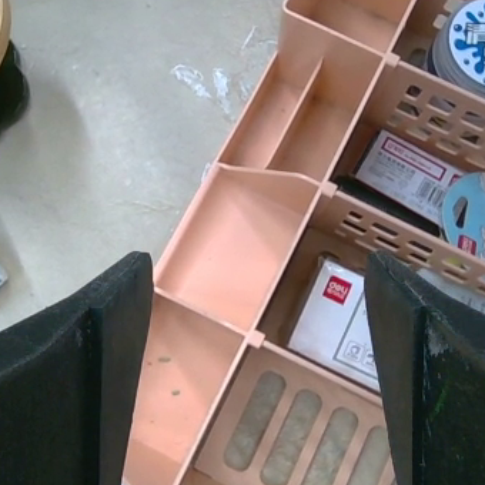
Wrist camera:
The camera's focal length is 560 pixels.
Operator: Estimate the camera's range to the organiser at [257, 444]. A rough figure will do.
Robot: 32 cm
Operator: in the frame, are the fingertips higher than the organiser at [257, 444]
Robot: yes
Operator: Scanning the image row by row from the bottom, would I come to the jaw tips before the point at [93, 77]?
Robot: yes
